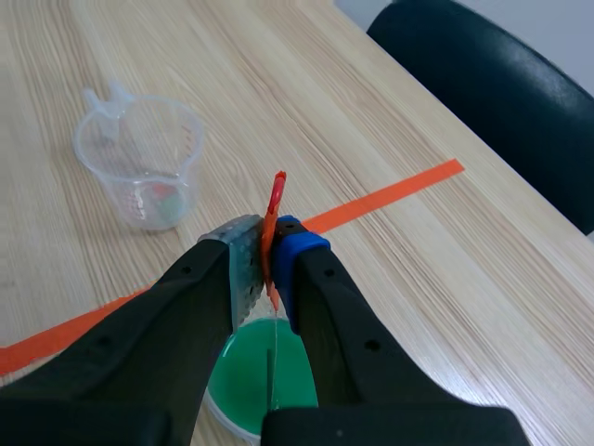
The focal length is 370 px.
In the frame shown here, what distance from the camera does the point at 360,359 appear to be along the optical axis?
0.206ft

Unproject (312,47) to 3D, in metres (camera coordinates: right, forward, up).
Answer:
(0.014, 0.529, 0.253)

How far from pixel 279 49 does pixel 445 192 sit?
12.08 inches

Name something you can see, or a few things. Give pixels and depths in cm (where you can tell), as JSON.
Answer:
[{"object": "cup", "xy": [141, 159], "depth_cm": 36.3}, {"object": "red clip", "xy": [276, 193]}]

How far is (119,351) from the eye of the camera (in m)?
0.06

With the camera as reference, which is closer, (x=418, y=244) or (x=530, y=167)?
(x=418, y=244)

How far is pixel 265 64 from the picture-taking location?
0.49 metres

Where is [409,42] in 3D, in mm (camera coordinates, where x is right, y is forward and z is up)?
(164, 550, 273)

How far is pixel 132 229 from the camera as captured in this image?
327mm

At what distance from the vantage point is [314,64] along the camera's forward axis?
0.51 metres

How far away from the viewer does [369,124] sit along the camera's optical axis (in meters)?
0.45

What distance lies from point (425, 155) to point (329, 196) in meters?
0.14

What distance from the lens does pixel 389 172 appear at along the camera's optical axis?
1.349 feet

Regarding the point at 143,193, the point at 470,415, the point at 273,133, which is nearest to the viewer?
the point at 470,415

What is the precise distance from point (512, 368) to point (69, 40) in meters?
0.62

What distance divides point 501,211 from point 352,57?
303 mm

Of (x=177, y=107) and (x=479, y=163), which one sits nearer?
(x=177, y=107)

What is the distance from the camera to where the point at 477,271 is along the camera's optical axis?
0.35 meters
